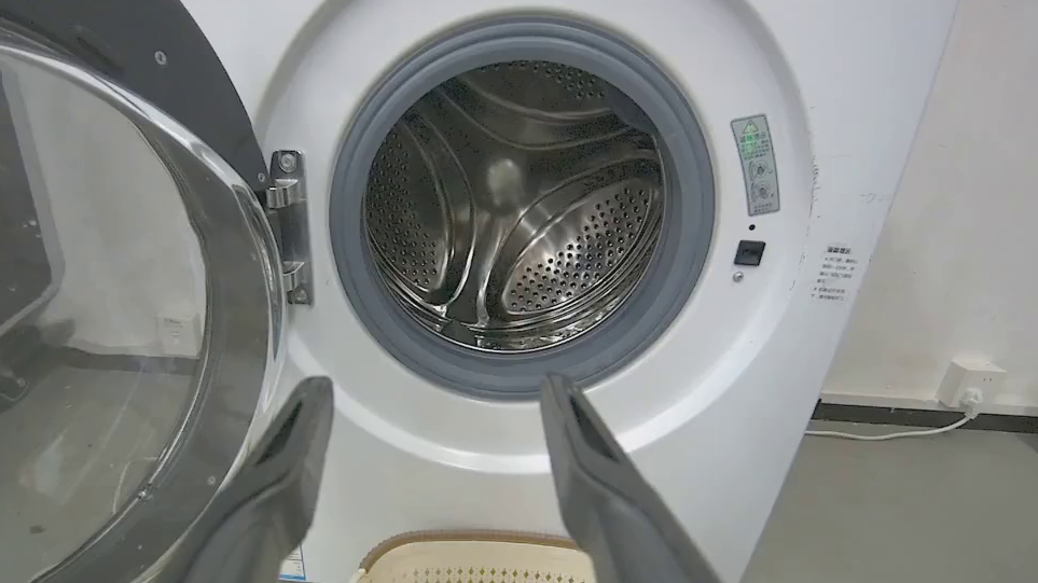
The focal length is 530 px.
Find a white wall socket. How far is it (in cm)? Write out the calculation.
Location: (969, 372)
Endpoints: (945, 373), (995, 396)
Apparent size = sqrt((995 - 945)^2 + (396 - 373)^2) = 55 px
True size ≈ 10.7 cm
Distance from the camera = focal length * true size / apparent size = 530 * 10.7 / 55 = 103.1 cm
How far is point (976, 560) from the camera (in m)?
0.77
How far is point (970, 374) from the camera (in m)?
1.01
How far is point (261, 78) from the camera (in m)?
0.42
